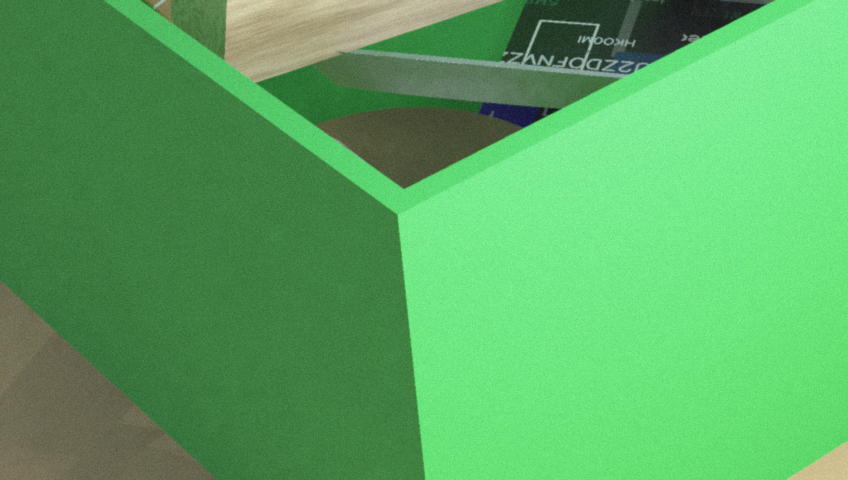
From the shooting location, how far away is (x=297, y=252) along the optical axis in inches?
34.51

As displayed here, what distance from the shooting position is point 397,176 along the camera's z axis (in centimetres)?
114.5

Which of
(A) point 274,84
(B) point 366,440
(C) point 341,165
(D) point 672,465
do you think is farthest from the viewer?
(A) point 274,84

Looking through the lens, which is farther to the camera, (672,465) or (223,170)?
(672,465)

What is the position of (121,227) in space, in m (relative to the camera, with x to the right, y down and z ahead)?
(-0.120, -0.005, 1.004)

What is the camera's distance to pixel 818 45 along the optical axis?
89.6cm

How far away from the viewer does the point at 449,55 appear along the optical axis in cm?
127.2

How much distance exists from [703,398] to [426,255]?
0.579 feet

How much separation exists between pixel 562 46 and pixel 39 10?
1.130 ft

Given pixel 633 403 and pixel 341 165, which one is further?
pixel 633 403

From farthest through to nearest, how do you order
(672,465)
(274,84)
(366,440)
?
(274,84) > (672,465) > (366,440)

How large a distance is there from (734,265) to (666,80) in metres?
0.100

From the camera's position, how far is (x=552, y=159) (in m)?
0.836

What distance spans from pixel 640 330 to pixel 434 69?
0.617 ft

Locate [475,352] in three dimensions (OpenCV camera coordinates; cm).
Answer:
(1.7, 3.8, 85.6)

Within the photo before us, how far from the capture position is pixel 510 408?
88.1 cm

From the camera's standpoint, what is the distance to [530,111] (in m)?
1.201

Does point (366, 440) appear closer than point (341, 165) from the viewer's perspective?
No

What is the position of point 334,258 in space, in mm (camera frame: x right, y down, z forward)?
(-30, 6, 854)

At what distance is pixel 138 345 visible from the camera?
104.5 centimetres

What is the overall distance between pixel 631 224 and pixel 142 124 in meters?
0.192

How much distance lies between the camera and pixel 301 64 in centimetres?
104.2

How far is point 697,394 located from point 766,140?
0.105 metres
